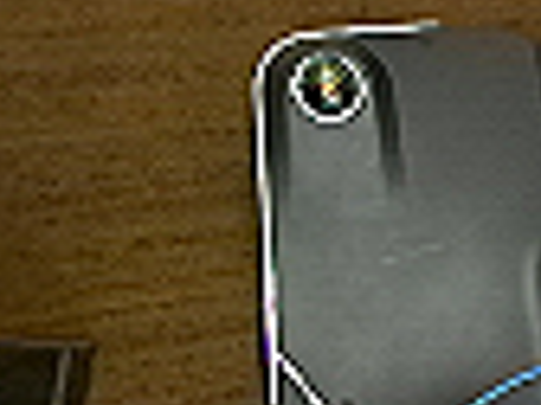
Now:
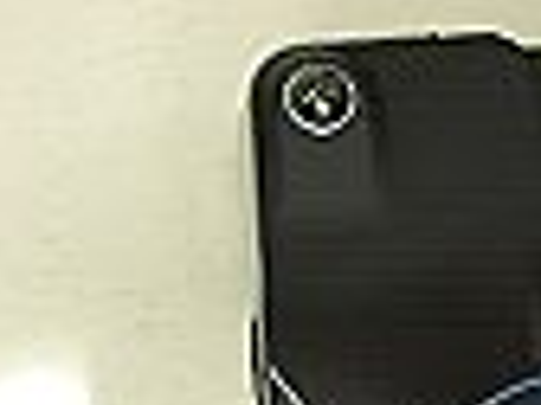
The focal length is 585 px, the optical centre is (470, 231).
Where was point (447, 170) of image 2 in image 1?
[454, 159]
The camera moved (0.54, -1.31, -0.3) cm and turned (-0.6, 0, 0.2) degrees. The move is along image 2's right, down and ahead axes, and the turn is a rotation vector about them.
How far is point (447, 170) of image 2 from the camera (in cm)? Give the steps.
In image 1: (454, 159)
Lens distortion: small
Without the rotation = (454, 159) rotated by (0.6, 0, -0.2) degrees = (454, 153)
Shift in y = 153 - 170 = -17 px
Pixels from centre = 153 - 231 = -78 px
Depth = (focal length * move down - pixels from centre * move ahead) / shift = (585 * (-1.31) - (-78) * (-0.3)) / (-17) = (-766.35 - 23.4) / (-17) = -789.75 / (-17) = 46.5 cm
